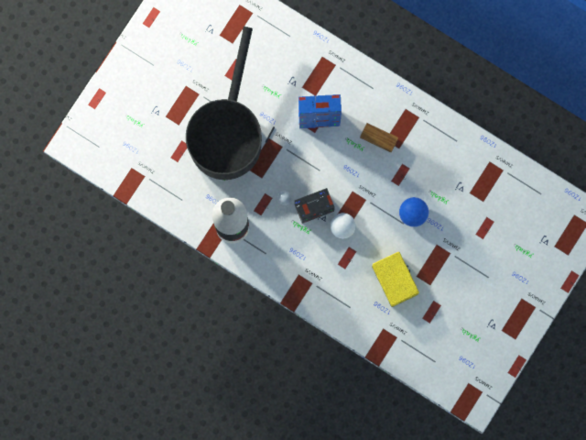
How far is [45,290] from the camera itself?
5.027m

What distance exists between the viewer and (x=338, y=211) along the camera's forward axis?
434.5 centimetres

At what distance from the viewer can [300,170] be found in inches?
171.56

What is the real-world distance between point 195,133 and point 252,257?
310 mm

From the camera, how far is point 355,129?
4.370 m

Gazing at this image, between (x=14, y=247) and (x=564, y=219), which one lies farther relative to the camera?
(x=14, y=247)

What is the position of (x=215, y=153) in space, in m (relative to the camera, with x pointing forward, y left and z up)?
(4.360, 0.175, 0.150)

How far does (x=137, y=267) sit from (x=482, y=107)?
100.3 centimetres

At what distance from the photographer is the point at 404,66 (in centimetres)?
510.6

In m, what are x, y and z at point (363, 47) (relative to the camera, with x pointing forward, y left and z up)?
(5.114, -0.186, 0.459)

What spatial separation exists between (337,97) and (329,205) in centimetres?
24.9

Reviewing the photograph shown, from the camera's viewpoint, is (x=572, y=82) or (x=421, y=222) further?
(x=572, y=82)

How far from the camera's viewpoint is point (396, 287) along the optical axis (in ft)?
14.041

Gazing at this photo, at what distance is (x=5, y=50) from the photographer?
511.5 centimetres

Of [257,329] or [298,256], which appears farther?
[257,329]

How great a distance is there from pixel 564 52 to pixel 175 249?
1.152 metres

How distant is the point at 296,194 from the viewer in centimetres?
435.0
